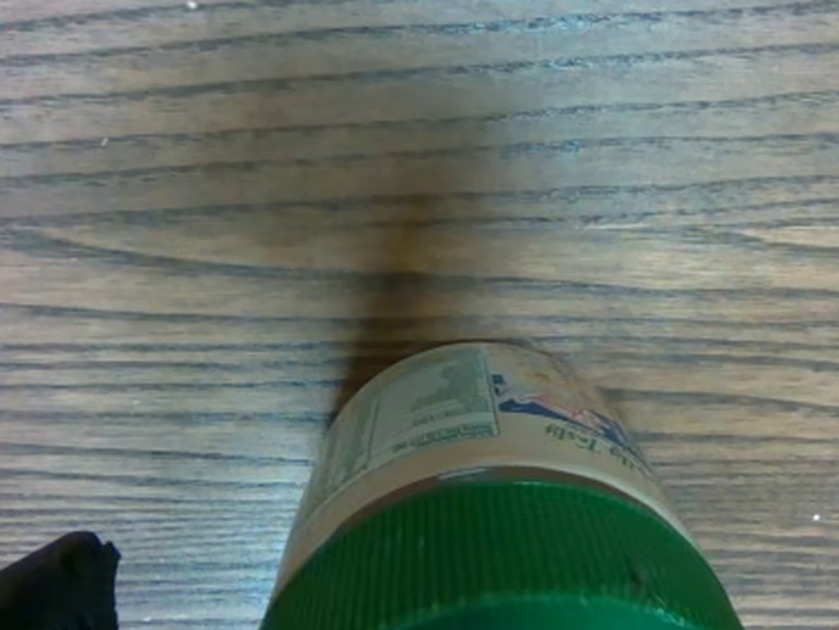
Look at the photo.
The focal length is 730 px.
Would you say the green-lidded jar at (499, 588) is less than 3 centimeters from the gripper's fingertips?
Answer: yes
